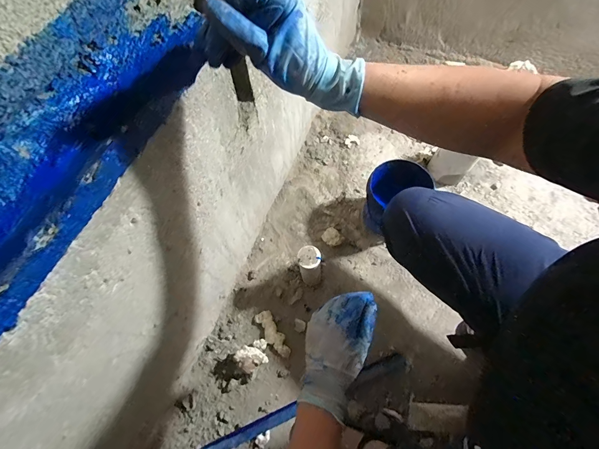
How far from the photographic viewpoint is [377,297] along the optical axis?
749mm

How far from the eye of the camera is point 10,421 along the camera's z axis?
28.3 centimetres

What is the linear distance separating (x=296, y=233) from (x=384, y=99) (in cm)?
56.6

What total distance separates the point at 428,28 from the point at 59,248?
4.064 feet

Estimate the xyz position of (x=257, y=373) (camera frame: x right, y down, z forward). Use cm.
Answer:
(-9.7, 34.8, 68.2)

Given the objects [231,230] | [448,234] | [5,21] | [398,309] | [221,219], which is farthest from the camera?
[398,309]

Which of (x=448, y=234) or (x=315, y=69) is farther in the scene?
(x=448, y=234)

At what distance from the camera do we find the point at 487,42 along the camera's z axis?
1018 mm

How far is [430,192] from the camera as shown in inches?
21.14

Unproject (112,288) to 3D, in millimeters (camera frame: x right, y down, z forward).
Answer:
(-229, 78, 358)

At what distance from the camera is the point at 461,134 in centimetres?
31.9

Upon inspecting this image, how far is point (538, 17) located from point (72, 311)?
53.49 inches

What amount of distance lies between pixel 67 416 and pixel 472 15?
1.388m

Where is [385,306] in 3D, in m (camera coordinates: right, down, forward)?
(0.220, 0.208, 0.746)

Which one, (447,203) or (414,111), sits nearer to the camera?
(414,111)

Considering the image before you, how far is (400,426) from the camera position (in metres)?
0.613

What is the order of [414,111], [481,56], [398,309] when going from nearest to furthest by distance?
[414,111], [398,309], [481,56]

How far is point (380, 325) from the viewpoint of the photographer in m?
0.730

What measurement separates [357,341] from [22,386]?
35.8cm

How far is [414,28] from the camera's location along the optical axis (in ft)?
3.415

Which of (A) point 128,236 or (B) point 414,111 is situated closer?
(B) point 414,111

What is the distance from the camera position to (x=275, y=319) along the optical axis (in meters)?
0.731

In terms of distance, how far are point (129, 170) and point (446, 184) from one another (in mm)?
849
